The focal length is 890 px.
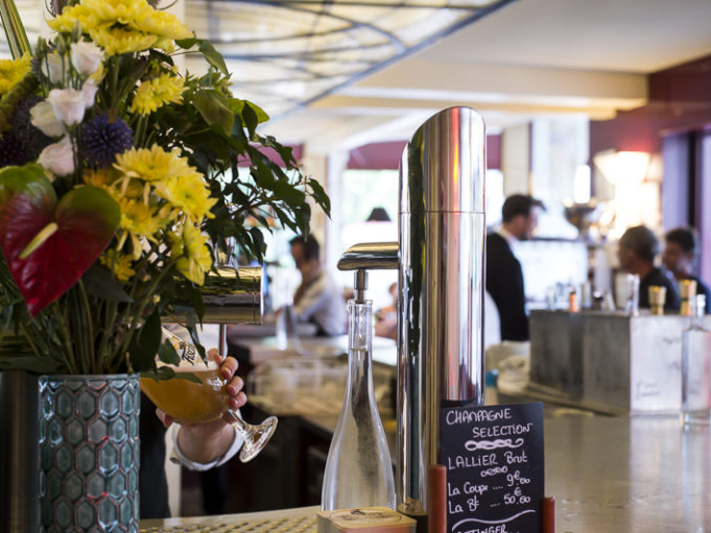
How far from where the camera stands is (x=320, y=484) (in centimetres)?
264

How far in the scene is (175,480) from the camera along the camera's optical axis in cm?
253

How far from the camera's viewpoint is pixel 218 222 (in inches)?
29.7

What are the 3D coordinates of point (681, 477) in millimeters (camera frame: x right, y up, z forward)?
(481, -311, 1314)

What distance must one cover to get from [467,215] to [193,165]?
247 millimetres

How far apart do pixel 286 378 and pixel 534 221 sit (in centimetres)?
327

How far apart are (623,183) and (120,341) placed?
782 centimetres

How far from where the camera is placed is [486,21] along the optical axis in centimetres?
627

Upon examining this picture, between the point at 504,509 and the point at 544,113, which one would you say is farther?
the point at 544,113

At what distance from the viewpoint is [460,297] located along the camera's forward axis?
0.80 m

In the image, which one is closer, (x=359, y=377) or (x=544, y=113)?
(x=359, y=377)

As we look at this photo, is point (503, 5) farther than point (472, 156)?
Yes

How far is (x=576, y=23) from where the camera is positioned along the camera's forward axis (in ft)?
20.9

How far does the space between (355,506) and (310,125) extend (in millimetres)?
11717

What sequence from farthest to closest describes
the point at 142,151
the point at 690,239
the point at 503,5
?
the point at 690,239 > the point at 503,5 > the point at 142,151

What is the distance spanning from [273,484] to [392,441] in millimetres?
1238

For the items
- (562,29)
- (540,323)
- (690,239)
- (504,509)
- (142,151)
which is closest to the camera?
(142,151)

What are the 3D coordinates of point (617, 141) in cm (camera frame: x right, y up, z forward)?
(243, 116, 827)

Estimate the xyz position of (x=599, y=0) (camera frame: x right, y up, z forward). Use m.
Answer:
(1.58, 1.72, 5.76)

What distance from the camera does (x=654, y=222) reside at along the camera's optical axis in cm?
780

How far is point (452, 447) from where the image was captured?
752 millimetres

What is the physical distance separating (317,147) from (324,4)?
887cm

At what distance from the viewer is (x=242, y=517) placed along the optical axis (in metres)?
1.05
